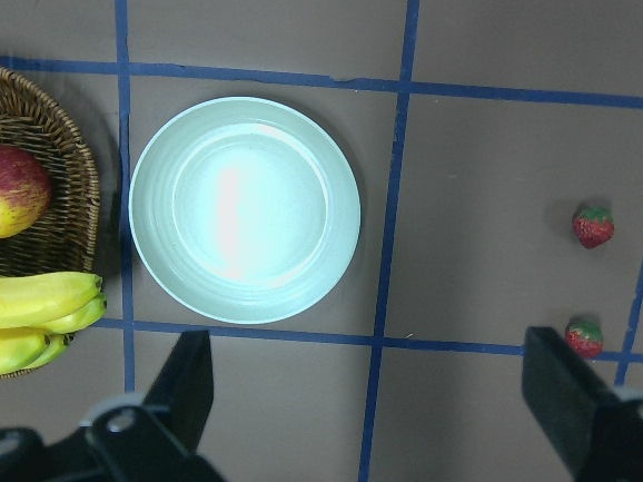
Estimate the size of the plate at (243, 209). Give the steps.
Actual span ≈ 19.7 cm
Edge pixels: (129, 210), (360, 210)
Span in the image = 360 - 129 = 231 px
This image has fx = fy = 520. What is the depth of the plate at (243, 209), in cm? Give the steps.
Distance from the camera = focal length * actual span / span in the image = 520 * 19.7 / 231 = 44.3 cm
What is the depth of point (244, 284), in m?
0.47
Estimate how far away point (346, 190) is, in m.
0.44
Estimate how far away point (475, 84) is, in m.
0.44
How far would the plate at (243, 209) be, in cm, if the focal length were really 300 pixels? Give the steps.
Distance from the camera = focal length * actual span / span in the image = 300 * 19.7 / 231 = 25.6 cm
